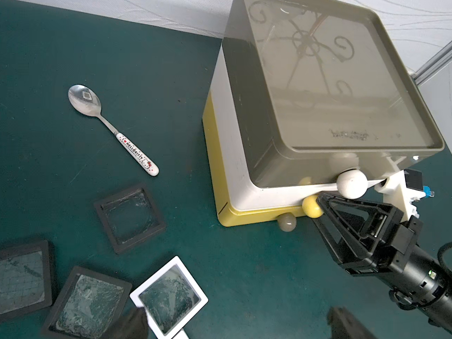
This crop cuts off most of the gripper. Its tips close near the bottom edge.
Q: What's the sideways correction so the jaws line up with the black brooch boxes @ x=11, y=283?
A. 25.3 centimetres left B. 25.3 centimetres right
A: A. 25.3 centimetres left
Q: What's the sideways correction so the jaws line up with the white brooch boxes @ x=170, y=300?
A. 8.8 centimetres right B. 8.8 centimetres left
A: B. 8.8 centimetres left
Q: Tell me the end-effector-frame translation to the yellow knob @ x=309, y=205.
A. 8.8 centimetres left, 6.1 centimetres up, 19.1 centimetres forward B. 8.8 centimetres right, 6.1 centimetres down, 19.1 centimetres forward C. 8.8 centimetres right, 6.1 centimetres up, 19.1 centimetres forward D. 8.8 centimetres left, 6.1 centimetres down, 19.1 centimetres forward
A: B. 8.8 centimetres right, 6.1 centimetres down, 19.1 centimetres forward
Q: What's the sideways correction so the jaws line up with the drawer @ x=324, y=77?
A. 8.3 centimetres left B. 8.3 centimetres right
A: B. 8.3 centimetres right
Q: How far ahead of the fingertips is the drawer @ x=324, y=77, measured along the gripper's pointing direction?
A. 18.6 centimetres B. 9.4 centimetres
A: A. 18.6 centimetres
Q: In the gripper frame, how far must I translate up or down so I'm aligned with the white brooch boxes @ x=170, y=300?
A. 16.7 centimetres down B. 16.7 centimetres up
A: A. 16.7 centimetres down
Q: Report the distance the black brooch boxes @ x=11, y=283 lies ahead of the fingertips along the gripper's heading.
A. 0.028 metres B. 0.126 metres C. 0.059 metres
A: B. 0.126 metres
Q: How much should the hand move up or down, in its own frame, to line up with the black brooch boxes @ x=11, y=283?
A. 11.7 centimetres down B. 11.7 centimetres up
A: A. 11.7 centimetres down
